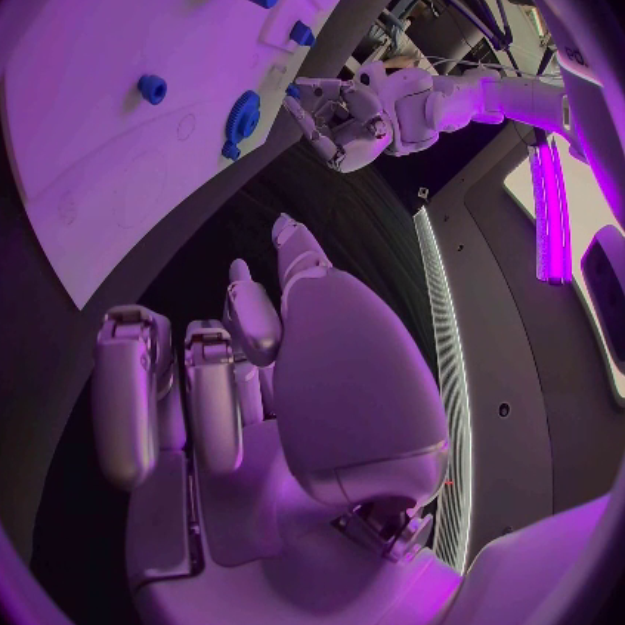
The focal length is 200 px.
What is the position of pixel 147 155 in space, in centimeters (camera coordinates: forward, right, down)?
(10.6, -13.3, -10.2)

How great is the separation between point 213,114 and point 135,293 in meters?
0.211

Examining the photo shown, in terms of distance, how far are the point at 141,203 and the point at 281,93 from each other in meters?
0.273

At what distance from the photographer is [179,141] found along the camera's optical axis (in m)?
0.134

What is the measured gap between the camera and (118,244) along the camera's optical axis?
12.9cm

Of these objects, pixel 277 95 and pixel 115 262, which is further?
pixel 277 95

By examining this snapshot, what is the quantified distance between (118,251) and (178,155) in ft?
0.321

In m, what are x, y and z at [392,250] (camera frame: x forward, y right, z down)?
(1.661, 0.709, -0.431)

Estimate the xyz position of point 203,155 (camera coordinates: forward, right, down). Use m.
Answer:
(0.187, -0.129, -0.151)

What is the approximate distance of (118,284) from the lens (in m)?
0.159

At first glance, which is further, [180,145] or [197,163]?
[197,163]

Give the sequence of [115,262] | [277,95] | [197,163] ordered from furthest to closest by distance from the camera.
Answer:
[277,95], [197,163], [115,262]

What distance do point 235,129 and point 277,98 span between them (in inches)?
5.07

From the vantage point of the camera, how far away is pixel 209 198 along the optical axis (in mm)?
286

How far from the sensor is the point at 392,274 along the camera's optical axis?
1471mm

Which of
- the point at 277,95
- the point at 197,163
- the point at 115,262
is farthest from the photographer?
the point at 277,95

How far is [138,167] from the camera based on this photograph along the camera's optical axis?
10.5cm

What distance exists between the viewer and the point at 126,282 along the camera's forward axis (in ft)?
0.566

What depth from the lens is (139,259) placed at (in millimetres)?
180

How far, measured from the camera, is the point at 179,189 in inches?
7.24

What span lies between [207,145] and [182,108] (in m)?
0.077

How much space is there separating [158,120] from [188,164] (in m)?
0.080
